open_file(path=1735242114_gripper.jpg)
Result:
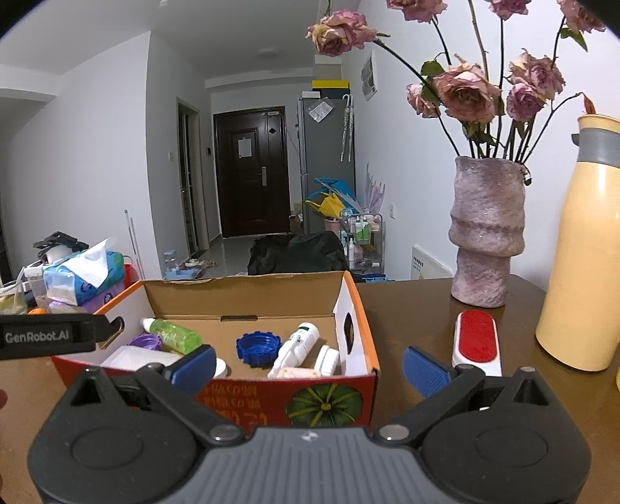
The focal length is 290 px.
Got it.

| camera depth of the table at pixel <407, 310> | 0.44 m |
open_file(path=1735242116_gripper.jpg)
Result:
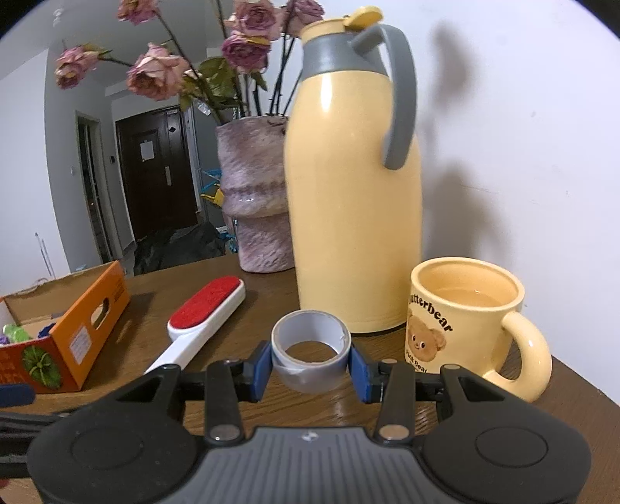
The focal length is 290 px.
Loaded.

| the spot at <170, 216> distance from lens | 4.21 m |
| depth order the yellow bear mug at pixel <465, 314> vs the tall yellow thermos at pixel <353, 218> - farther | the tall yellow thermos |
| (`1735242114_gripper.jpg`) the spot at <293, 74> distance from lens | 3.65 m |
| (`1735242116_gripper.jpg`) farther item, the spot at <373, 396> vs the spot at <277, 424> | the spot at <277, 424> |
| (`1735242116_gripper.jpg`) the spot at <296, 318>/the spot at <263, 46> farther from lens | the spot at <263, 46> |
